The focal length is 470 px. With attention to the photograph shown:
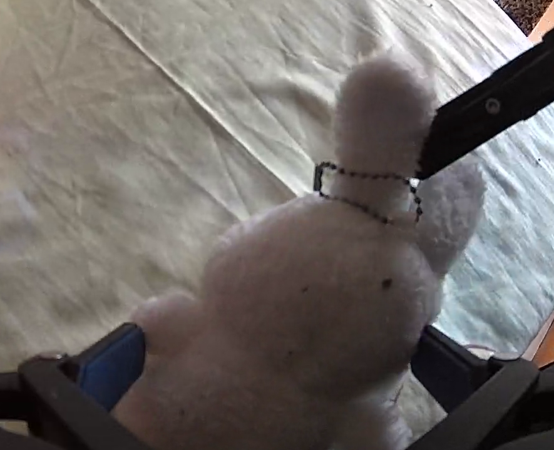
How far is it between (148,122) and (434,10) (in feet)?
0.72

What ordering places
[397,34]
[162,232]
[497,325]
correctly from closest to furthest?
[162,232], [497,325], [397,34]

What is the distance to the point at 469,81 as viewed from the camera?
0.907 ft

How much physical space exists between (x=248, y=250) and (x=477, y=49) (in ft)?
0.85

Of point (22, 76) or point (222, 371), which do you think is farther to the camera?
point (22, 76)

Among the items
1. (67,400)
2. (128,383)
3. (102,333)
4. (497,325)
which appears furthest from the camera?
(497,325)

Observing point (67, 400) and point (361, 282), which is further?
point (361, 282)

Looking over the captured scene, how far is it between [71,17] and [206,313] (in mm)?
184

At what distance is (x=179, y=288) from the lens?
0.604ft

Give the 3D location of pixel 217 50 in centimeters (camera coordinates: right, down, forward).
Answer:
(-3.1, -9.1, 23.1)

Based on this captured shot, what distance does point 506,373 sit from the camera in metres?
0.09

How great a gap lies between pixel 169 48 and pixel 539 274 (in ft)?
0.78

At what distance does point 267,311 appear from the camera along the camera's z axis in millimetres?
123

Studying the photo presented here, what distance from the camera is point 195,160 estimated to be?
206mm

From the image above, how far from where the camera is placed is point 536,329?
0.22 m

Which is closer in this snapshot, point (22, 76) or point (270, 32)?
point (22, 76)

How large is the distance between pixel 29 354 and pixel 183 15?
0.19 meters

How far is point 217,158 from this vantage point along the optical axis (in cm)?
20.9

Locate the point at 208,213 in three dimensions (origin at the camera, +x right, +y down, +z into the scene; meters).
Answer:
(-0.029, -0.005, 0.199)

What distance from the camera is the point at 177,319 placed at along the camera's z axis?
0.13m

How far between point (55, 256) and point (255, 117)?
113 mm

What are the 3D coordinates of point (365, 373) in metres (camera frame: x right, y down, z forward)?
(0.024, 0.041, 0.123)

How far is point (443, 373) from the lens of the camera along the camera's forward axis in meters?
0.11
